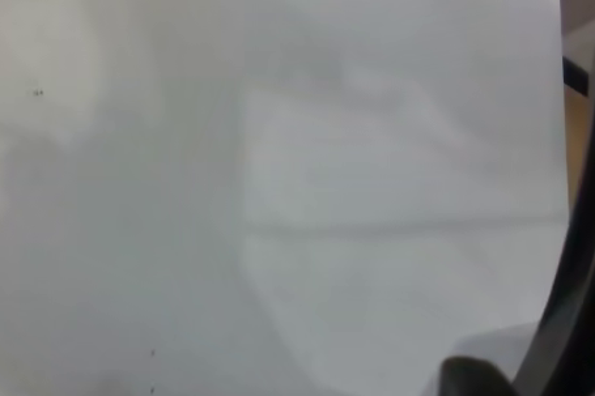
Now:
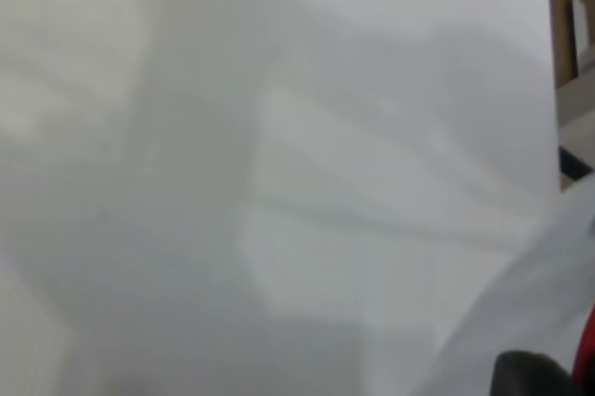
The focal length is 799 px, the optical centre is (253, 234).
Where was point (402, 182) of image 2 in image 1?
[361, 145]
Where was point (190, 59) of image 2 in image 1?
[110, 19]
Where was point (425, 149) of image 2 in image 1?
[388, 105]
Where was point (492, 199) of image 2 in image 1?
[463, 156]
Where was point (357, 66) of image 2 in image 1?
[309, 14]
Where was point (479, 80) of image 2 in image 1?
[448, 22]
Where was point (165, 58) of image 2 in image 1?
[79, 19]
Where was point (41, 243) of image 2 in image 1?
out of view
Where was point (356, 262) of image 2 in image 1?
[310, 240]
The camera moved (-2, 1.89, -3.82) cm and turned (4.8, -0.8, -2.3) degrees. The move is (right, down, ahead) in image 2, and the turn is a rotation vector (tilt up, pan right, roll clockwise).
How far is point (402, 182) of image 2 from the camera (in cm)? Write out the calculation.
Match in image 1: (361, 145)
Lens distortion: small
With the camera's turn undone = (361, 145) rotated by (-4.8, 0.8, 2.3) degrees = (374, 217)
Disparity in y = 217 − 182 = 35 px
Pixels from centre = 217 − 234 = -17 px
Depth = (focal length × move down − pixels from centre × move ahead) ÷ disparity = (799 × 1.89 − (-17) × (-3.82)) ÷ 35 = (1510.11 − 64.94) ÷ 35 = 1445.17 ÷ 35 = 41.3 cm
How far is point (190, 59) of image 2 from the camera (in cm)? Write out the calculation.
Match in image 1: (110, 19)
Lens distortion: small
With the camera's turn undone = (110, 19) rotated by (-4.8, 0.8, 2.3) degrees = (131, 85)
Disparity in x = 131 − 190 = -59 px
Pixels from centre = 131 − 253 = -122 px
Depth = (focal length × move right − pixels from centre × move ahead) ÷ disparity = (799 × (-2) − (-122) × (-3.82)) ÷ (-59) = (-1598 − 466.04) ÷ (-59) = -2064.04 ÷ (-59) = 35.0 cm
